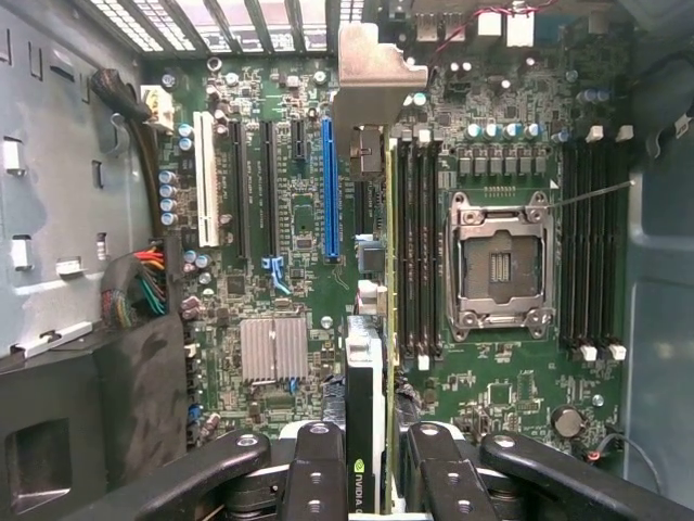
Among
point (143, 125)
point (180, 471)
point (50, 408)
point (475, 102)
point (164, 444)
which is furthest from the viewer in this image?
point (475, 102)

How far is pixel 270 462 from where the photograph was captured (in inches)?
3.82

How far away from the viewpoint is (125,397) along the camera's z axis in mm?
198

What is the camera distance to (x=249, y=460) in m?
0.092

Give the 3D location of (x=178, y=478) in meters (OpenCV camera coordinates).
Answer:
(-0.033, 0.042, 0.083)

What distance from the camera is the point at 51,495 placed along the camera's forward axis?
16.6 centimetres

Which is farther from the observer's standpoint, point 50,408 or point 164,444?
point 164,444

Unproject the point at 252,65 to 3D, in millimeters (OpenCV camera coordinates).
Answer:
(-62, -133, 282)

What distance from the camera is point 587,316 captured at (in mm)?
300

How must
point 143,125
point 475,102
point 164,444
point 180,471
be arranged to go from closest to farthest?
point 180,471
point 164,444
point 143,125
point 475,102

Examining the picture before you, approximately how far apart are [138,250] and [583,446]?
0.340 metres

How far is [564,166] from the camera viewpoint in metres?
0.291

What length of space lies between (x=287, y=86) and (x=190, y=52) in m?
0.064

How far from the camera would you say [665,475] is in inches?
10.60

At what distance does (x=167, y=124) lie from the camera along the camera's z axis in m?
0.272

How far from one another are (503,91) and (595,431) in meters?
0.252

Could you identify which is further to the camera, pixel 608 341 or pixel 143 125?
pixel 608 341

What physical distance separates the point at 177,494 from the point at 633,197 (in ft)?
1.079

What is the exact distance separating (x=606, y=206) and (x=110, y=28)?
32.9 centimetres

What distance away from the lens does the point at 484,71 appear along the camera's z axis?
285 mm

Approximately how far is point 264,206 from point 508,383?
0.212m

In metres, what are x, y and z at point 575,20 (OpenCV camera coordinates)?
(0.149, -0.160, 0.275)

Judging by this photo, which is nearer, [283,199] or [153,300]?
[153,300]
